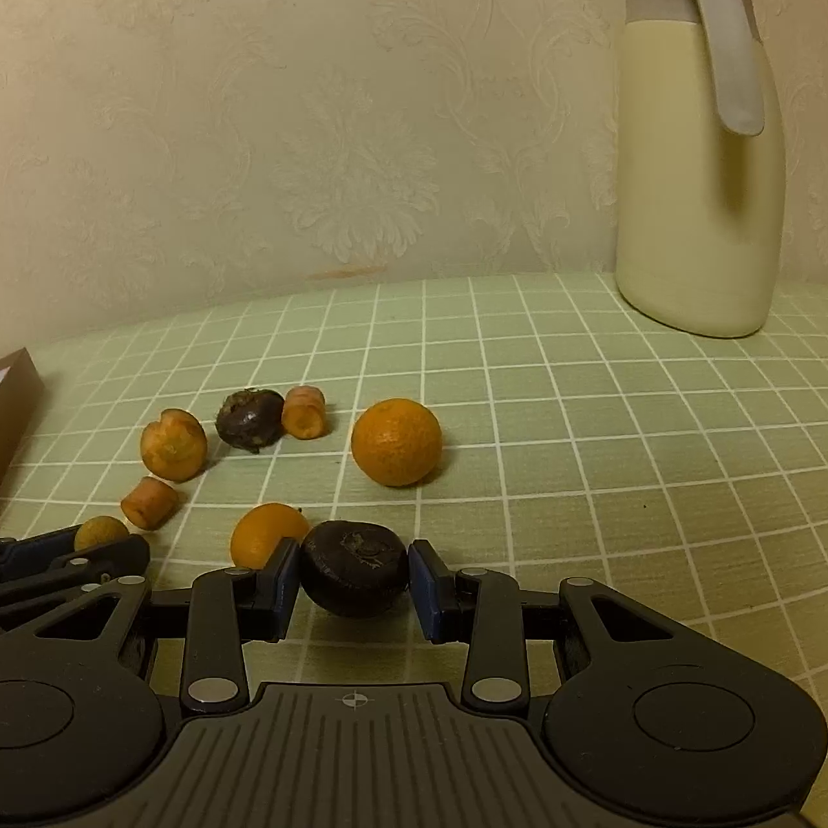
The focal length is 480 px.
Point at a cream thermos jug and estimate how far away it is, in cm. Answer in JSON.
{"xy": [702, 167], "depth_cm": 19.9}
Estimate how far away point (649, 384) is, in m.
0.239
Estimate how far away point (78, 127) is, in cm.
33.5
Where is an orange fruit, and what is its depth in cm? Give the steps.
Pixel: (396, 438)
Endpoints: (365, 473), (429, 410)
Size in the image = sqrt((429 - 365)^2 + (473 - 410)^2) = 90 px
True size: about 3.8 cm
Depth = focal length * true size / size in the image = 480 * 3.8 / 90 = 20.3 cm
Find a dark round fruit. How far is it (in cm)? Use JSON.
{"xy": [353, 567], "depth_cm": 12.7}
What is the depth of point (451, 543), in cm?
18.8
